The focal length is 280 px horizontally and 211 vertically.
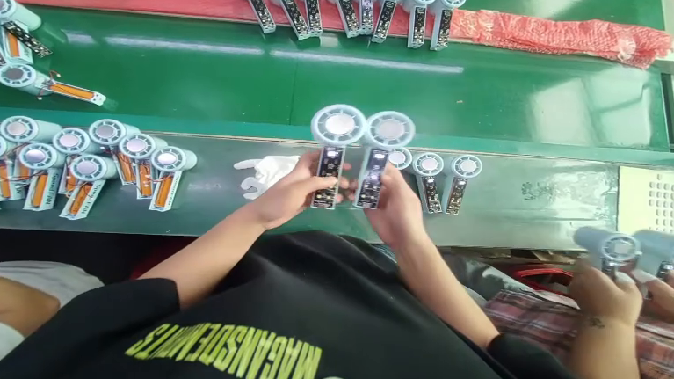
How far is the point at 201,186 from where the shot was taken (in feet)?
1.75

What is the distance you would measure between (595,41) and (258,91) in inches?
31.15

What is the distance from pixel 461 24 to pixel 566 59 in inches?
11.86

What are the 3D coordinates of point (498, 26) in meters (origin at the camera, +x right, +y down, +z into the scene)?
(0.364, -0.486, 0.592)

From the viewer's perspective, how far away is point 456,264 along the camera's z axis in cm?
112.0

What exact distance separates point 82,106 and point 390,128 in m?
0.63

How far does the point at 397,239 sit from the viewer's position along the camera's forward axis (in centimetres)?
32.9

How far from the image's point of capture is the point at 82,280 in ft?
2.12

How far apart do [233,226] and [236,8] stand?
59.6 cm

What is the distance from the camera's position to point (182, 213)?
1.757 ft

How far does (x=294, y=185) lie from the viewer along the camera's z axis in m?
0.28

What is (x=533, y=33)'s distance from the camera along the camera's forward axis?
0.61m

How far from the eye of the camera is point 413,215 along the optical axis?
31.8 cm

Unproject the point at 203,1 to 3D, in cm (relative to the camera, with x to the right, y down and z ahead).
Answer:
(-27.5, -51.0, 50.1)

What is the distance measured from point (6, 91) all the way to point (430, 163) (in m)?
0.83

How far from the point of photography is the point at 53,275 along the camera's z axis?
25.41 inches

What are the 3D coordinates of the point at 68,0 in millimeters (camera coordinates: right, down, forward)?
(-539, -501, 474)

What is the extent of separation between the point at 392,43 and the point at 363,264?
0.62m
